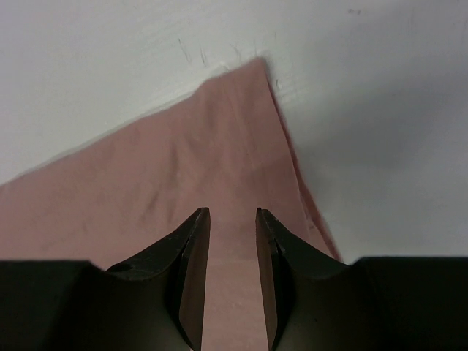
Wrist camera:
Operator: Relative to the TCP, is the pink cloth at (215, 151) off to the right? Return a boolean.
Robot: false
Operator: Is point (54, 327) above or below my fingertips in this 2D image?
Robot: below
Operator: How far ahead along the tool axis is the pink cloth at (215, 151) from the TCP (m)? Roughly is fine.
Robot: 0.06 m
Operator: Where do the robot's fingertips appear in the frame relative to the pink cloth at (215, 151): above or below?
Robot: below
